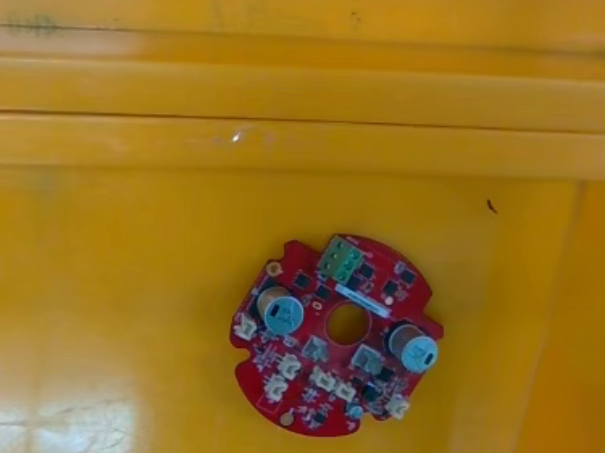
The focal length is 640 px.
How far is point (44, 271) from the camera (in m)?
0.263
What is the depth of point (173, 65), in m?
0.177
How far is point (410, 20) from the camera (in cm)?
24.0
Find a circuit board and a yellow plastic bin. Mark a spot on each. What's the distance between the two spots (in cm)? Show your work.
Circuit board: at (292, 368), depth ~ 26.8 cm
Yellow plastic bin: at (50, 203), depth ~ 25.4 cm
Offset across the image ~ 12.0 cm
Depth offset = 26.8 - 25.4 = 1.4 cm
Distance = sqrt(offset across the image**2 + depth offset**2) = sqrt(12.0**2 + 1.4**2) = 12.1 cm
